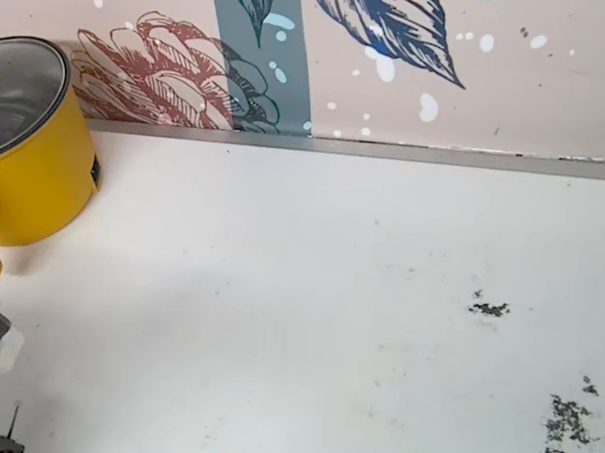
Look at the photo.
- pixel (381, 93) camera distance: 24.0 inches
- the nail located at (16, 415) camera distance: 18.2 inches
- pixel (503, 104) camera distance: 23.4 inches
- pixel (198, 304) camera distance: 20.3 inches
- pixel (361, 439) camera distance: 17.4 inches
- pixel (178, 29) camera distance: 23.8 inches
